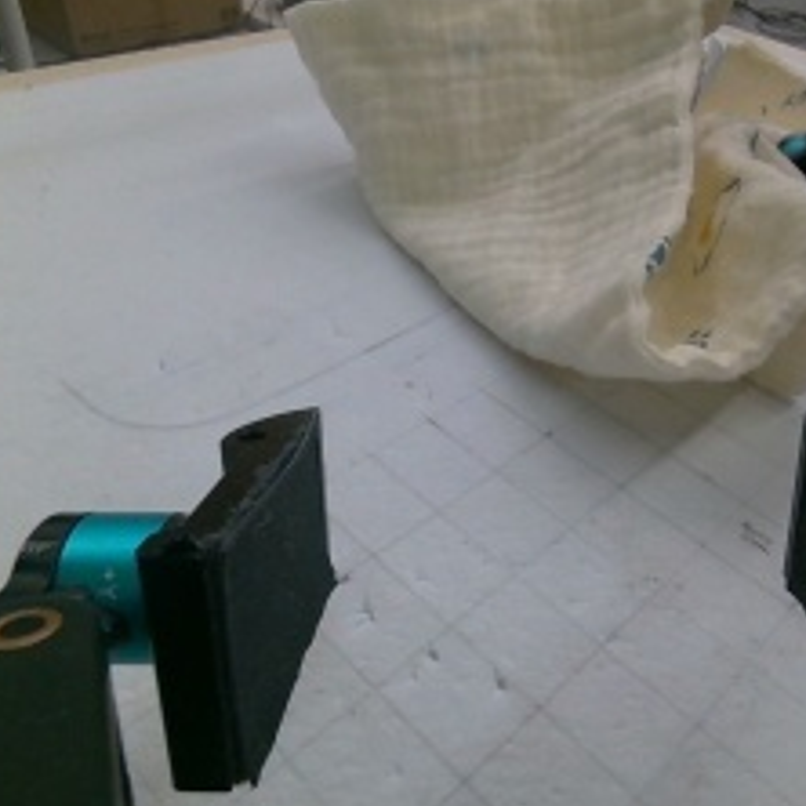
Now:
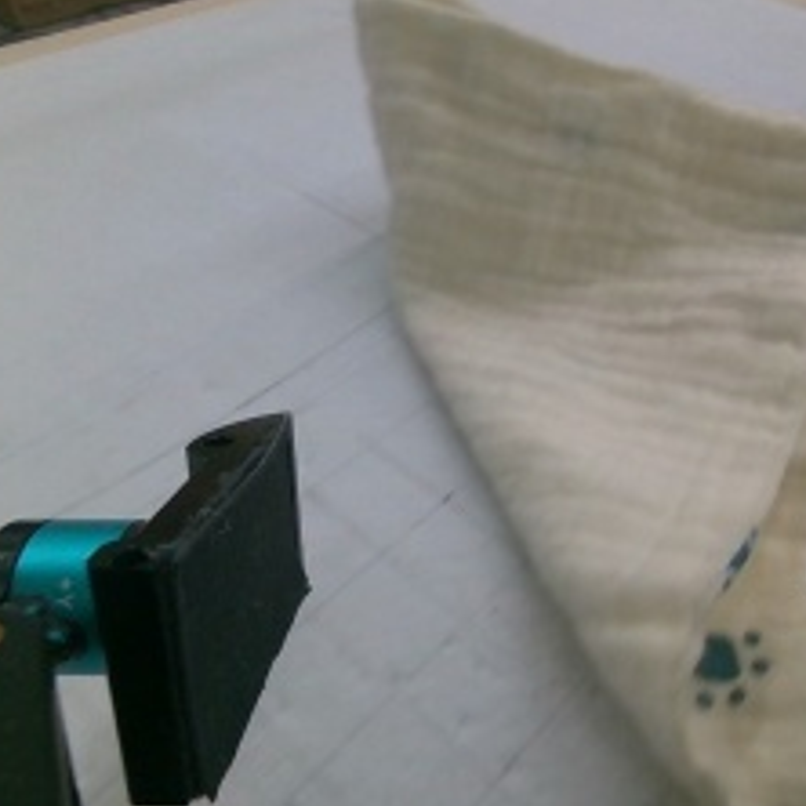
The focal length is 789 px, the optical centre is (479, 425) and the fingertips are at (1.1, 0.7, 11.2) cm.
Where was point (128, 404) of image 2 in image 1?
[270, 342]
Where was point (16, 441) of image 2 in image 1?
[177, 361]
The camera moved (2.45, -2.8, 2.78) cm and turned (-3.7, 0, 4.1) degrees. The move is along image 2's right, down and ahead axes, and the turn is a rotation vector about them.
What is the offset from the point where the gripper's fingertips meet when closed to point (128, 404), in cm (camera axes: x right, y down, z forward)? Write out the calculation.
In image 1: (270, 342)
Lens distortion: small
Without the rotation = (270, 342) rotated by (3.7, 0, -4.1) degrees = (261, 305)
Disparity in x = 261 - 128 = 133 px
Pixels from centre = 261 - 479 = -218 px
Depth = (focal length * move right - pixels from centre * move ahead) / disparity = (789 * 2.45 - (-218) * 2.78) / 133 = (1933.05 - (-606.04)) / 133 = 2539.09 / 133 = 19.1 cm
Right of the camera = (x - centre x) * depth / focal length = (128 - 479) * 19.1 / 789 = -8.5 cm
Down from the camera = (y - centre y) * depth / focal length = (404 - 425) * 19.1 / 789 = -0.5 cm
From the fingertips = (right, down, depth) - fingertips = (-8.5, -0.5, 19.1) - (1.1, 0.7, 11.2) = (-9.6, -1.2, 7.9) cm
Between the fingers? no
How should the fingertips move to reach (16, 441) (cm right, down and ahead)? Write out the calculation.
In image 1: (177, 361)
Lens distortion: small
Without the rotation = (177, 361) rotated by (3.7, 0, -4.1) degrees = (169, 331)
Disparity in x = 169 - 16 = 153 px
Pixels from centre = 169 - 479 = -310 px
Depth = (focal length * move right - pixels from centre * move ahead) / disparity = (789 * 2.45 - (-310) * 2.78) / 153 = (1933.05 - (-861.8)) / 153 = 2794.85 / 153 = 18.3 cm
Right of the camera = (x - centre x) * depth / focal length = (16 - 479) * 18.3 / 789 = -10.7 cm
Down from the camera = (y - centre y) * depth / focal length = (441 - 425) * 18.3 / 789 = 0.4 cm
From the fingertips = (right, down, depth) - fingertips = (-10.7, 0.4, 18.3) - (1.1, 0.7, 11.2) = (-11.8, -0.3, 7.1) cm
Between the fingers? no
